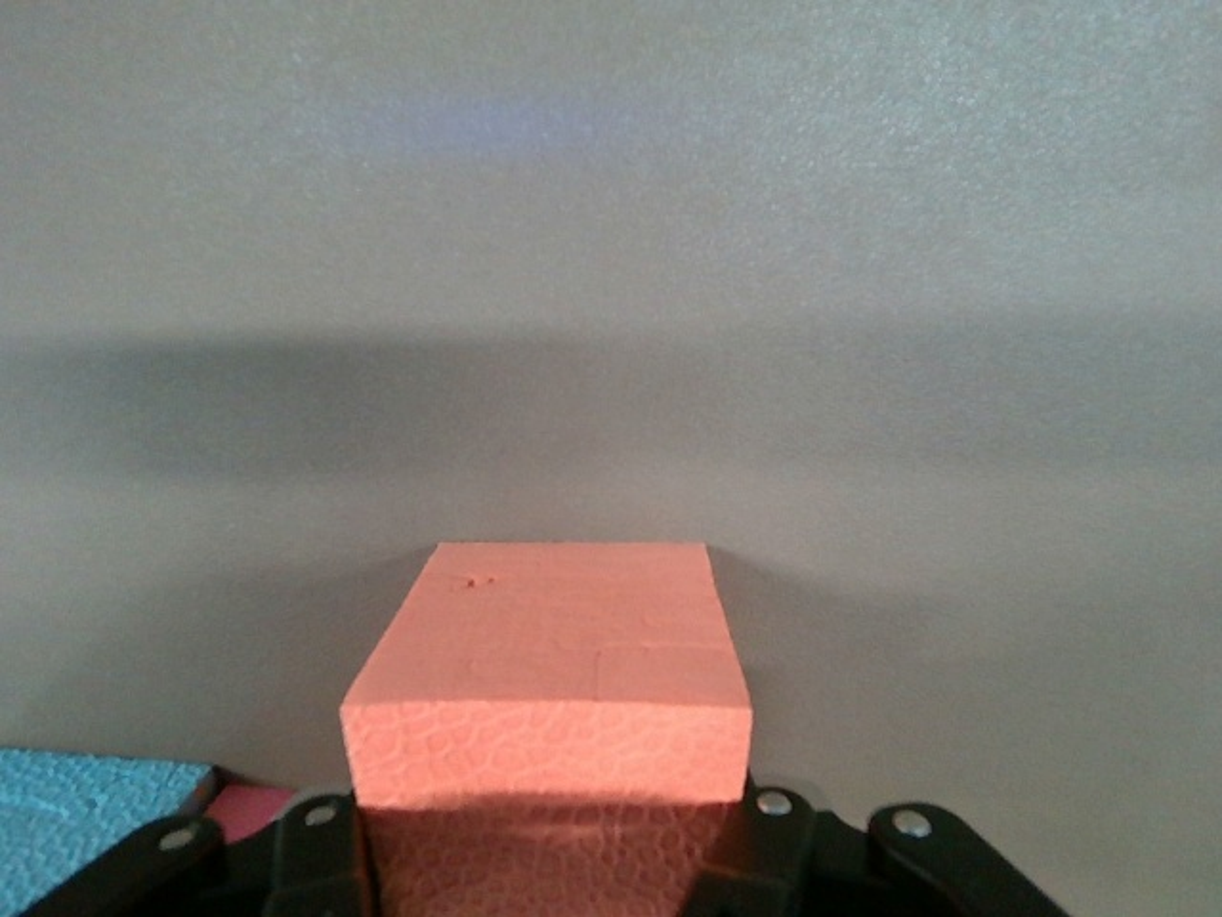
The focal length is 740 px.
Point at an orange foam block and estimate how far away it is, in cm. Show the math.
Pixel: (545, 715)
Opposite edges: (344, 730), (749, 730)
Size in the image = 749 - 344 = 405 px
True size ~ 5.8 cm
Distance = focal length * true size / size in the image = 740 * 5.8 / 405 = 10.6 cm
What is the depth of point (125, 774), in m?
0.18
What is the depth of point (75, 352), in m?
0.16
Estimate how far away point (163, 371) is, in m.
0.16
